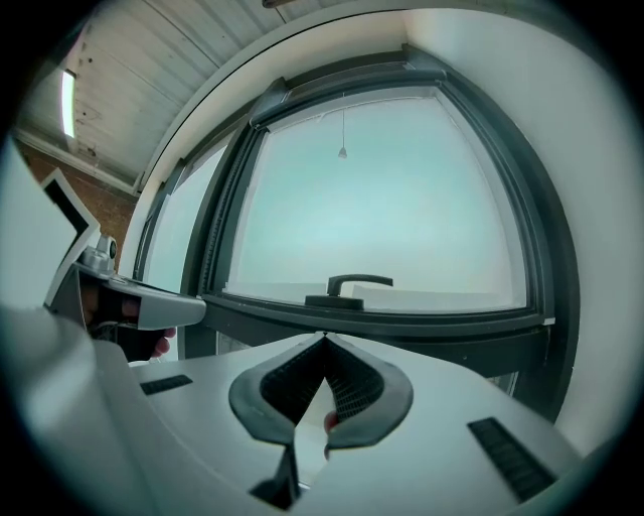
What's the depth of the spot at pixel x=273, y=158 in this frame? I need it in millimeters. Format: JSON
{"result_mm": 528}
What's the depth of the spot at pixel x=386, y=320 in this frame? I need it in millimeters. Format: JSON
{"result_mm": 217}
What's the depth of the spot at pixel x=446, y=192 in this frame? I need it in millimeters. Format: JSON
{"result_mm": 279}
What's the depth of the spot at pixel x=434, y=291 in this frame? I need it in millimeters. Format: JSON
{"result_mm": 249}
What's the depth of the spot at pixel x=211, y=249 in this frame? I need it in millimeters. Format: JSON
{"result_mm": 414}
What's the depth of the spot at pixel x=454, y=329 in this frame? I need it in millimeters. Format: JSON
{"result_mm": 171}
